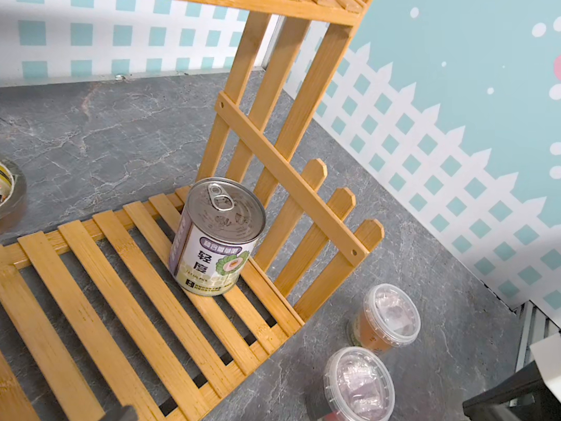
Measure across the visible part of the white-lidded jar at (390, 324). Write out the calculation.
Physical span ~ 6.6 cm
Edge pixels: (361, 307), (415, 339)
Span in pixels = sqrt((415 - 361)**2 + (339 - 307)**2) = 63 px
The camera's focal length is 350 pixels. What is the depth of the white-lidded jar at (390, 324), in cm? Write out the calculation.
Depth = focal length * physical span / span in pixels = 350 * 6.6 / 63 = 36.7 cm
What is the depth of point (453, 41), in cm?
61.0
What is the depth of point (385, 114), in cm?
72.2
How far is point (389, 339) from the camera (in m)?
0.374
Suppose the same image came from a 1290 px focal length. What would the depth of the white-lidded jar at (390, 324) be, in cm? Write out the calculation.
Depth = focal length * physical span / span in pixels = 1290 * 6.6 / 63 = 135.1 cm
